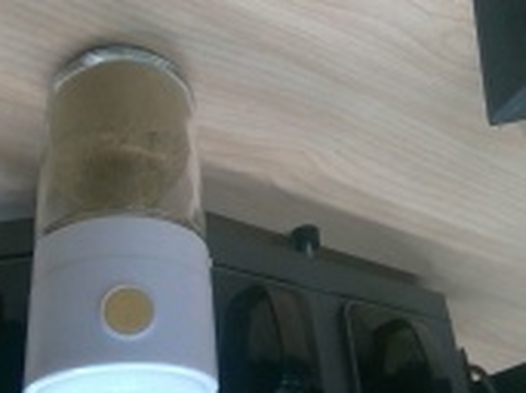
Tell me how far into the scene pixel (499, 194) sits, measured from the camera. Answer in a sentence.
The distance from the camera to pixel (499, 194) is 0.396 metres.
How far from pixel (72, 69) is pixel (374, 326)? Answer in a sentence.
Measured in 3D, the distance from pixel (374, 326) to pixel (72, 69) is 0.244 metres.
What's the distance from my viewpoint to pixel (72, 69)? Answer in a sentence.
From the lens, pixel (72, 69) is about 0.252 metres away.
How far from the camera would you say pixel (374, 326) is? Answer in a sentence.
Along the camera's viewing axis, pixel (374, 326) is 0.409 metres out.
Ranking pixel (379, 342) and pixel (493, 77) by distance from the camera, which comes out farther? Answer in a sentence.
Of the two, pixel (379, 342) and pixel (493, 77), the farther is pixel (379, 342).
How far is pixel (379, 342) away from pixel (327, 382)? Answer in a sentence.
Measured point to point, pixel (379, 342) and pixel (327, 382) are 0.051 metres apart.
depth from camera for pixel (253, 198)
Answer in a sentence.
The distance from the camera to pixel (253, 198) comes out to 0.372 metres.
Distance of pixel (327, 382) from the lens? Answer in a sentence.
The distance between the lens and pixel (327, 382) is 0.366 metres.
